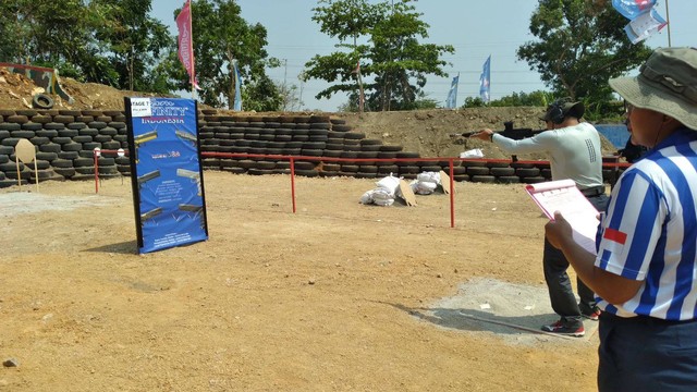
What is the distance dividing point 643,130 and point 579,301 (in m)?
3.30

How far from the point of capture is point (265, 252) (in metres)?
6.31

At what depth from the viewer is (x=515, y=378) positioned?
3.29 metres

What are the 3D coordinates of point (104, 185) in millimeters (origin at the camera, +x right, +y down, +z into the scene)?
(-6191, -262, 13812)

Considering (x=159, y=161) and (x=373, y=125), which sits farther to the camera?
(x=373, y=125)

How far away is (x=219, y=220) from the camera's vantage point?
27.7 feet

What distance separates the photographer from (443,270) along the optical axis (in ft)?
18.4

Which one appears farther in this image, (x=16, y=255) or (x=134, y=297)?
(x=16, y=255)

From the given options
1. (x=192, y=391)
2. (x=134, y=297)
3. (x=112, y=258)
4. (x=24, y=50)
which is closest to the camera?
(x=192, y=391)

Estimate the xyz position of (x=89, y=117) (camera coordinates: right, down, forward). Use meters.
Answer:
(-7.66, -2.34, 16.16)

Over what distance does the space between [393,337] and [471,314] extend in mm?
838

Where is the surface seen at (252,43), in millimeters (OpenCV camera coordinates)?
(-5815, -9231, 32906)

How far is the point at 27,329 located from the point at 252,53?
30705 millimetres

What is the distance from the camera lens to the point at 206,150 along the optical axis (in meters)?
17.2

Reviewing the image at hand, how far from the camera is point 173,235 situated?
21.4ft

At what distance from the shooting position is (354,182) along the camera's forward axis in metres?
14.3

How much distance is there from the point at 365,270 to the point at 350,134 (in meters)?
10.9

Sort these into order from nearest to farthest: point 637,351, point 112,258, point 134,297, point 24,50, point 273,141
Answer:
point 637,351
point 134,297
point 112,258
point 273,141
point 24,50

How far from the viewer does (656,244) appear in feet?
4.56

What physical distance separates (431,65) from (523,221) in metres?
22.5

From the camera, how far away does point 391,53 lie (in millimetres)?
29453

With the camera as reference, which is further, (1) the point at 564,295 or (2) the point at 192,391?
(1) the point at 564,295

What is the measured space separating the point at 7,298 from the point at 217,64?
30580mm
